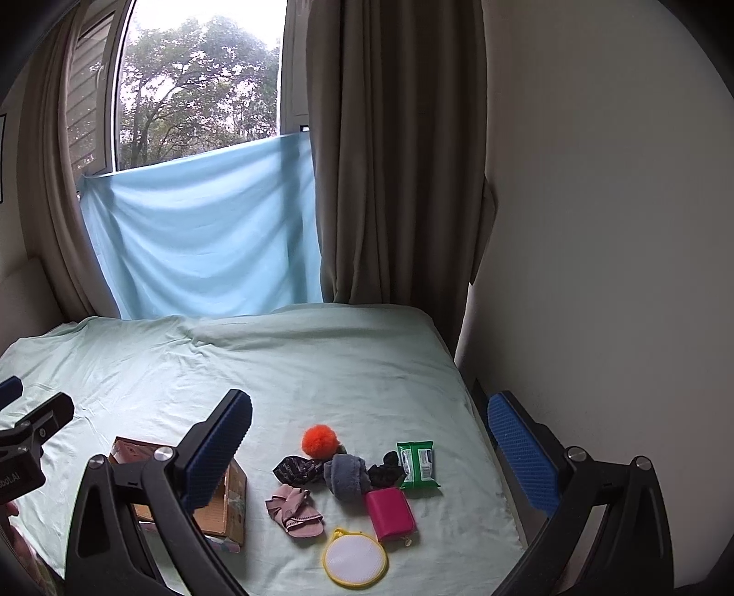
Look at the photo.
Can you tell how far the orange pompom at pixel (320, 440) is from the camera? 50.0 centimeters
Estimate, in the real 3D scene, the distance from the orange pompom at pixel (320, 440) to the surface at (165, 333). 76.2 centimeters
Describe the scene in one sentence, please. A gripper is held over a bed with a pale green sheet, where a cardboard box and a group of small colourful items sit in front of a curtained window.
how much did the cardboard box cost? I can't tell its price from a photo.
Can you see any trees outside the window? Yes, there are trees outside.
Please tell me the depth of the surface at (295, 393) as seen from the camera. 68.3 centimeters
i need the depth for the surface at (380, 267) 96.2 centimeters
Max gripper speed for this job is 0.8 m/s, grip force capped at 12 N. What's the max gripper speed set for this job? The max gripper speed is 0.8 m/s.
